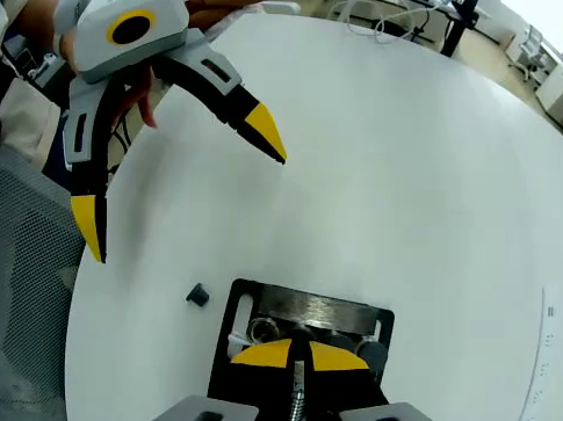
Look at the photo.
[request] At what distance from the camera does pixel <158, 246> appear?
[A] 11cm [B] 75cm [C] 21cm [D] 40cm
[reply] C
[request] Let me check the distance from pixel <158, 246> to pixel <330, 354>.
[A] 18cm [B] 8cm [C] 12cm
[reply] A
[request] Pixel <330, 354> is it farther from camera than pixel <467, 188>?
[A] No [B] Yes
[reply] A
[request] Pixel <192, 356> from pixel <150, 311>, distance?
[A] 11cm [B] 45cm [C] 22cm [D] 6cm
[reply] D
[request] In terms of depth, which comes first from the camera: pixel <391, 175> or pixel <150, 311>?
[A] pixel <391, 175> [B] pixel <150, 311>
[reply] B
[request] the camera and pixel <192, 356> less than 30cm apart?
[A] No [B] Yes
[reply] B
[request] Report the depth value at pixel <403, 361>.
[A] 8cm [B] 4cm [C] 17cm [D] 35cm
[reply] C
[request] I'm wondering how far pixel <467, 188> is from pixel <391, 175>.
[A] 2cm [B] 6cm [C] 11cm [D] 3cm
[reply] C
